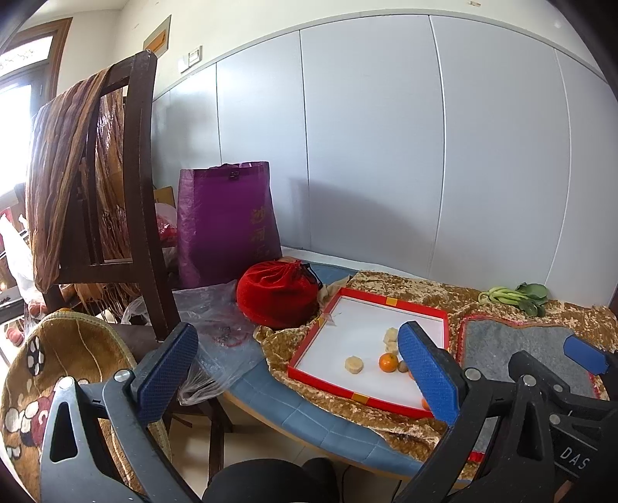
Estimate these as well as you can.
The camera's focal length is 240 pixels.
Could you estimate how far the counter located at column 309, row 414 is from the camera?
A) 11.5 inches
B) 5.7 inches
A
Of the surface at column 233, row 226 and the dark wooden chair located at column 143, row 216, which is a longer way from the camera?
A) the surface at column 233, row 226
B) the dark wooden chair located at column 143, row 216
A
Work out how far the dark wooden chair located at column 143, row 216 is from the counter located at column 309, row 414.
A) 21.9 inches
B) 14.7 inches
B
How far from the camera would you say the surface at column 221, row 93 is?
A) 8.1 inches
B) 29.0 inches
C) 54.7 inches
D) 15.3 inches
B
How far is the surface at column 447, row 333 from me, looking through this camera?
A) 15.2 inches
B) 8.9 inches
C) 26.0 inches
A
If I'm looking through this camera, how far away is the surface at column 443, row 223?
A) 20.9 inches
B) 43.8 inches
A
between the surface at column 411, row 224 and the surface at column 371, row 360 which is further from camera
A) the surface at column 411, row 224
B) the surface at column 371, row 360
A
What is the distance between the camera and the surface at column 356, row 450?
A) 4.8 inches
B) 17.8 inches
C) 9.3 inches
C
